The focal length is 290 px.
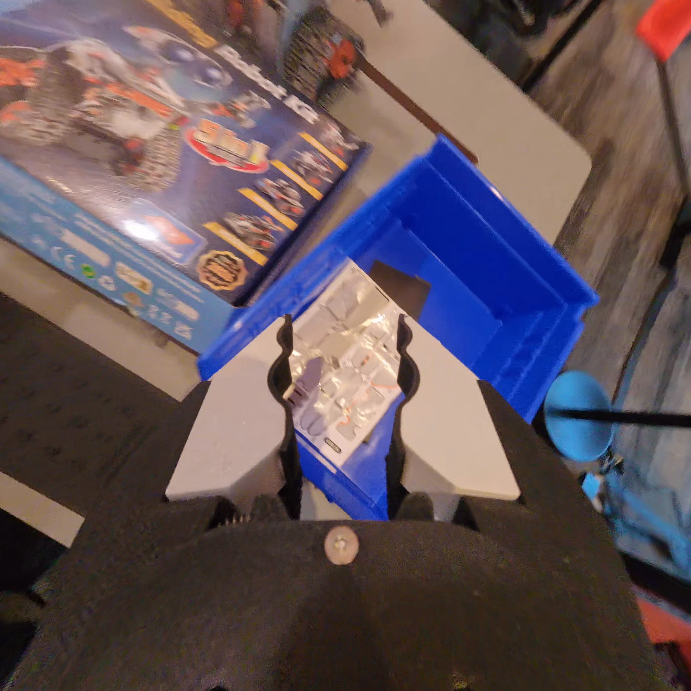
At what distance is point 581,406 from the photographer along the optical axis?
1249mm

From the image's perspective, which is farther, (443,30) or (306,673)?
(443,30)

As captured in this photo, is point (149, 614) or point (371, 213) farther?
point (371, 213)

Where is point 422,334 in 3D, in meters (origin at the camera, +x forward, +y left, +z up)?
(0.115, -0.030, 0.004)

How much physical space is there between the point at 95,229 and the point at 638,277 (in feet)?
7.271

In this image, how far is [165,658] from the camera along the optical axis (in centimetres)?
3.8

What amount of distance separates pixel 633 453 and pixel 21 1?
2097mm

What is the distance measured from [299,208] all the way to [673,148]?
9.368ft

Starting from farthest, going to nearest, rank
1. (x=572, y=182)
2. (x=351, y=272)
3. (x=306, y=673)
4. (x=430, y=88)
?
(x=572, y=182) → (x=430, y=88) → (x=351, y=272) → (x=306, y=673)

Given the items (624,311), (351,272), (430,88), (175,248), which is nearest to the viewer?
(175,248)

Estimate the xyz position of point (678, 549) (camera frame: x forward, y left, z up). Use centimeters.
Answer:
(130.7, -150.0, -91.9)

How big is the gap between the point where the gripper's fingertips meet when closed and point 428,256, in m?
0.241

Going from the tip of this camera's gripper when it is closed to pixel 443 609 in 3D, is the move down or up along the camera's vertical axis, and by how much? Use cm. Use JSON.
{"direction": "down", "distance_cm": 5.4}

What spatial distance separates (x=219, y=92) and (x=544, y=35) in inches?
97.15

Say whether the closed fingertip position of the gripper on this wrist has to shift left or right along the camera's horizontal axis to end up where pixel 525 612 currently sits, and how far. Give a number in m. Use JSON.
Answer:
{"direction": "right", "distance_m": 0.026}

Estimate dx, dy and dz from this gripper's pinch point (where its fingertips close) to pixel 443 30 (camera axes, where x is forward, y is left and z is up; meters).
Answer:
(0.270, -0.143, 0.444)

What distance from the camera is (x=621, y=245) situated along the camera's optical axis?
5.114ft

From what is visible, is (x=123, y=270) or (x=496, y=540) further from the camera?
(x=123, y=270)

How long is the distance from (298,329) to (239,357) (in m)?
0.183

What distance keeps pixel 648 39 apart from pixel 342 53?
3.052 metres

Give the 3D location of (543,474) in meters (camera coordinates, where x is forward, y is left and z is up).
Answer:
(0.065, -0.044, -0.029)

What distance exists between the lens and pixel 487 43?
1526 mm

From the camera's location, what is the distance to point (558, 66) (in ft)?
5.520

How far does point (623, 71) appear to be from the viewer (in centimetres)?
183.1

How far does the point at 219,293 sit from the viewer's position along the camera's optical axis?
0.203m

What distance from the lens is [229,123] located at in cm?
24.2

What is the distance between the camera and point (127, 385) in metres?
0.244
